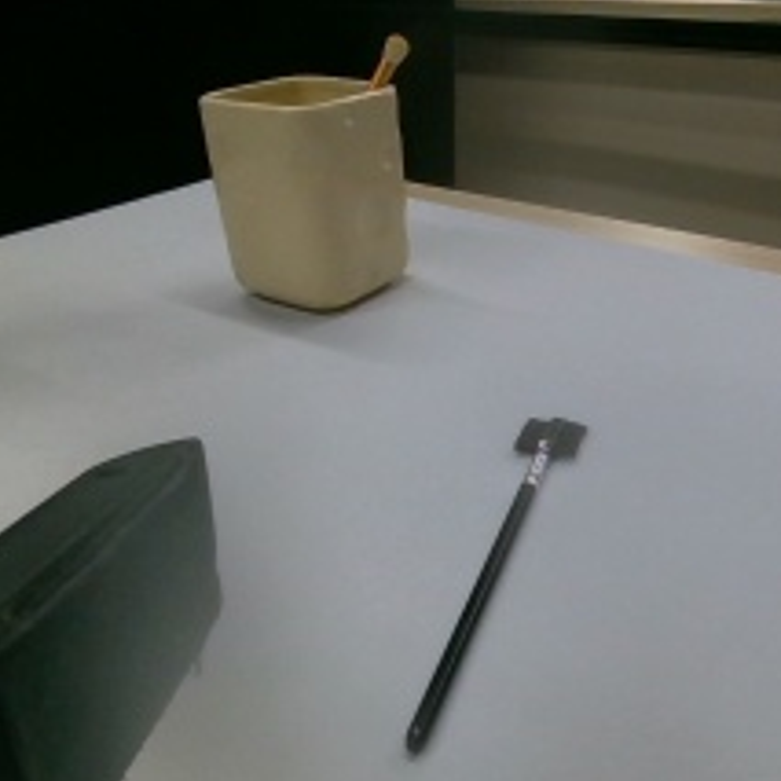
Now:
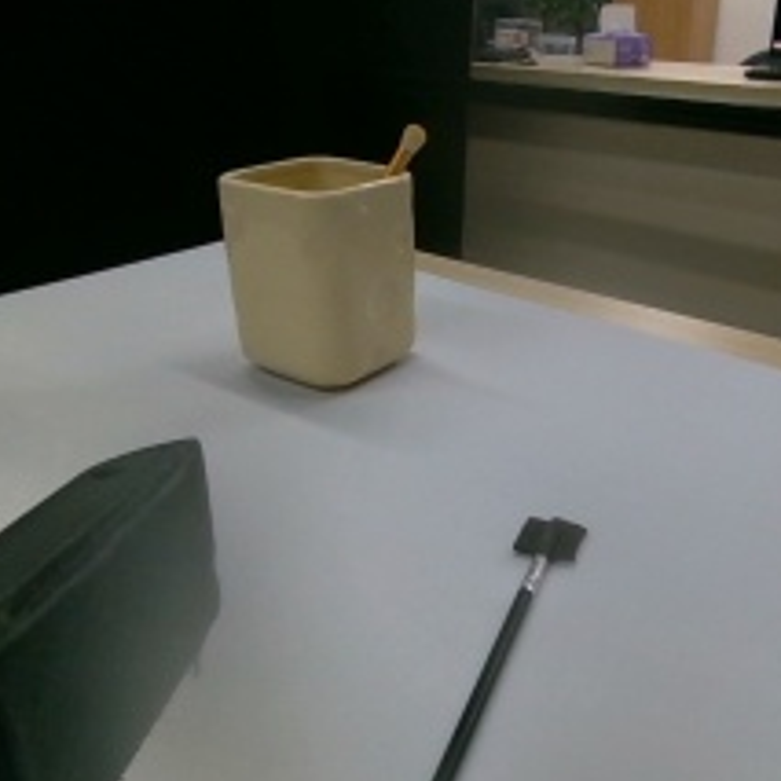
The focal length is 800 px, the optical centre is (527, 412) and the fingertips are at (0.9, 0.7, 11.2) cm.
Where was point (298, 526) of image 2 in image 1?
[299, 439]
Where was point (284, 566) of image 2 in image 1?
[285, 476]
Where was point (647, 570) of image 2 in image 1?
[648, 461]
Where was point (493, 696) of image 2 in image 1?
[496, 588]
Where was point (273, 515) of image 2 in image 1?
[273, 430]
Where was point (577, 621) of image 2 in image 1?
[579, 513]
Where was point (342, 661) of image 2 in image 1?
[347, 558]
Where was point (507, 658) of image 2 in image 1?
[511, 548]
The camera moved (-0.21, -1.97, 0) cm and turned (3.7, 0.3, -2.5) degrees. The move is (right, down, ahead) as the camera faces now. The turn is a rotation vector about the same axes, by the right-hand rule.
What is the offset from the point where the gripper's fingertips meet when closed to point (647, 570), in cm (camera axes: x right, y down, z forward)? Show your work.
Same point in image 1: (648, 461)
Lens distortion: small
Without the rotation = (648, 461) rotated by (-3.7, -0.3, 2.5) degrees = (641, 518)
Parallax in y = 518 - 570 = -52 px
Pixels from centre = 518 - 412 = 106 px
Depth = (focal length × move down - pixels from centre × move ahead) / parallax = (800 × (-1.97) - 106 × 0) / (-52) = (-1576 - 0) / (-52) = -1576 / (-52) = 30.3 cm
Right of the camera = (x - centre x) × depth / focal length = (647 - 527) × 30.3 / 800 = 4.5 cm
Down from the camera = (y - centre y) × depth / focal length = (570 - 412) × 30.3 / 800 = 6.0 cm
From the fingertips = (right, down, depth) - fingertips = (4.5, 6.0, 30.3) - (0.9, 0.7, 11.2) = (3.6, 5.3, 19.1) cm
Is that point where the fingertips would close? no
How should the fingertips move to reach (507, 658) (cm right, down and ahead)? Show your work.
Same point in image 1: (511, 548)
Lens distortion: small
Without the rotation = (511, 548) rotated by (-3.7, -0.3, 2.5) degrees = (499, 601)
Parallax in y = 601 - 658 = -57 px
Pixels from centre = 601 - 412 = 189 px
Depth = (focal length × move down - pixels from centre × move ahead) / parallax = (800 × (-1.97) - 189 × 0) / (-57) = (-1576 - 0) / (-57) = -1576 / (-57) = 27.6 cm
Right of the camera = (x - centre x) × depth / focal length = (507 - 527) × 27.6 / 800 = -0.7 cm
Down from the camera = (y - centre y) × depth / focal length = (658 - 412) × 27.6 / 800 = 8.5 cm
From the fingertips = (right, down, depth) - fingertips = (-0.7, 8.5, 27.6) - (0.9, 0.7, 11.2) = (-1.6, 7.8, 16.4) cm
Is that point where the fingertips would close? no
